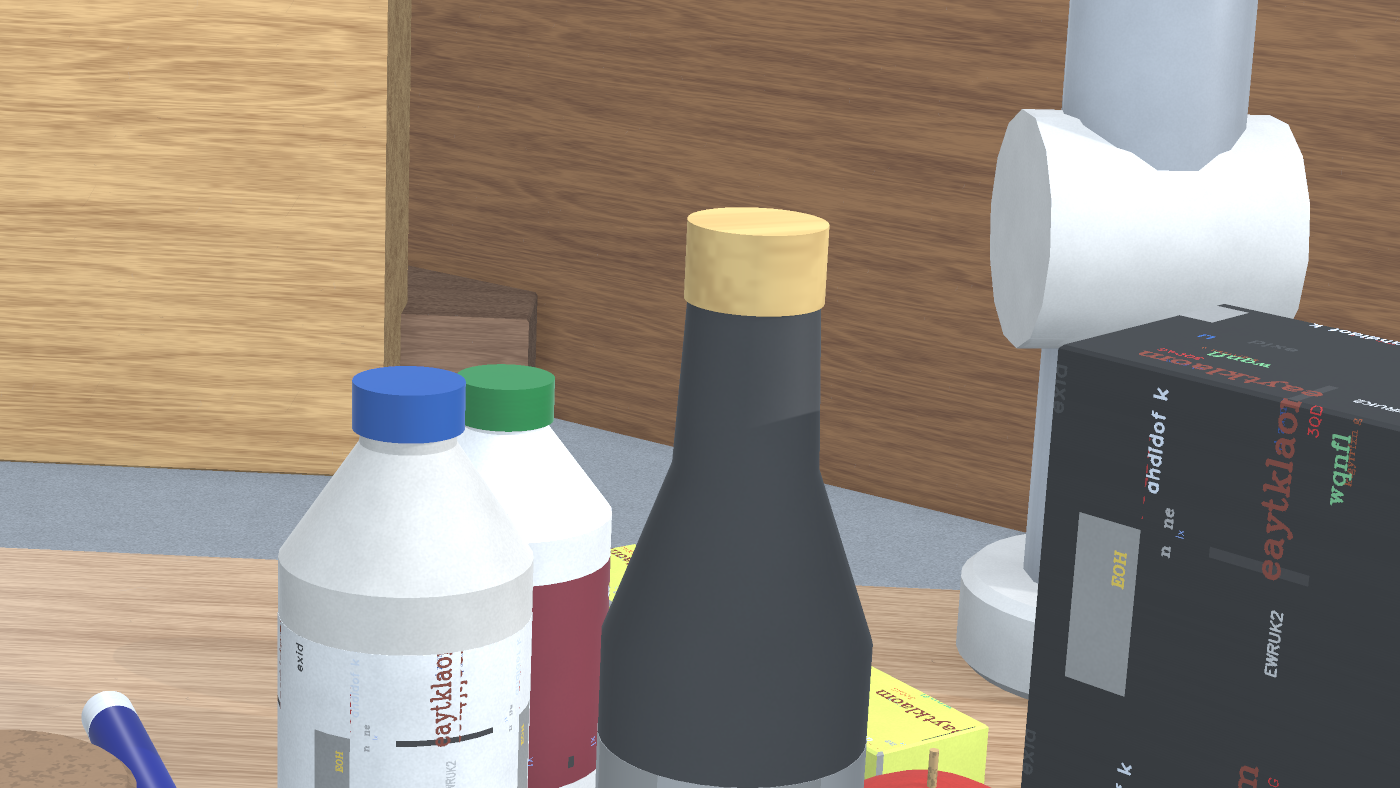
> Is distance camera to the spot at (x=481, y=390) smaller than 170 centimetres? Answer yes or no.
Yes
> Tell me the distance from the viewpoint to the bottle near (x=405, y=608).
Its depth is about 63.9 centimetres.
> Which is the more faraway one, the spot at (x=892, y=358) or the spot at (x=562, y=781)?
The spot at (x=892, y=358), it's more distant.
